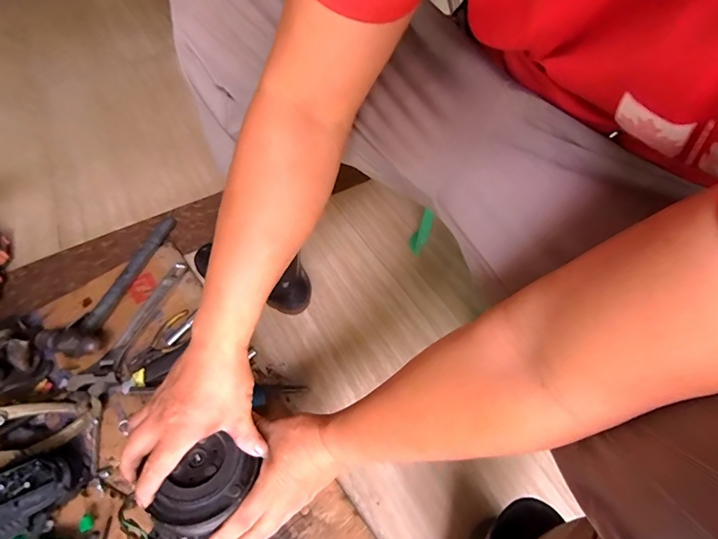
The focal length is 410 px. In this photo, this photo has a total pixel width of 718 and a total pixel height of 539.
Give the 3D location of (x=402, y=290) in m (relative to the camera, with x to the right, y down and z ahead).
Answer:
(0.082, 0.040, 0.784)

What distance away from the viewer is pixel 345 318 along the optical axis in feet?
2.418

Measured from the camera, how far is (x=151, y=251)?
81.7 centimetres

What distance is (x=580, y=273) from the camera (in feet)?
0.717

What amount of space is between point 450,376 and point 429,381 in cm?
2.0

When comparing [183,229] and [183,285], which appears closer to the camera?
[183,285]

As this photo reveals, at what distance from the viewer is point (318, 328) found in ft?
2.349

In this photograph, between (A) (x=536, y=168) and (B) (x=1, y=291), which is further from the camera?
(B) (x=1, y=291)

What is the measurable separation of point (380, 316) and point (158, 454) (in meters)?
0.460

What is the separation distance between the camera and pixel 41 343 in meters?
0.667

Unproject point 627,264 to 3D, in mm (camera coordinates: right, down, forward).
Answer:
(122, -2, 189)

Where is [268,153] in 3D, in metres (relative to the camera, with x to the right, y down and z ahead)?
(-0.077, -0.097, 0.341)

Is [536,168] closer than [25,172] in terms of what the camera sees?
Yes

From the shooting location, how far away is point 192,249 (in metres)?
0.845

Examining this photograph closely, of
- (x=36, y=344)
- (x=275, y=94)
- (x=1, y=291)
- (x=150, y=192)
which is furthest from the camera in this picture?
(x=150, y=192)

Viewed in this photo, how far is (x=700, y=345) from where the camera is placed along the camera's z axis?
0.170 metres

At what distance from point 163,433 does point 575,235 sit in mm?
365

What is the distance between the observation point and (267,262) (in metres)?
0.361

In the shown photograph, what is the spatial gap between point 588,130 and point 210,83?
0.407 meters

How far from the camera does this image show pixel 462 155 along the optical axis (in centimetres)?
36.2

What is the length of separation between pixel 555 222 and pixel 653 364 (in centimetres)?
15.0

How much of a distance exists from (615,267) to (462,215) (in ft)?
0.563

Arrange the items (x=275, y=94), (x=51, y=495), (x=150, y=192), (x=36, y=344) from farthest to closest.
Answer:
(x=150, y=192) → (x=36, y=344) → (x=51, y=495) → (x=275, y=94)
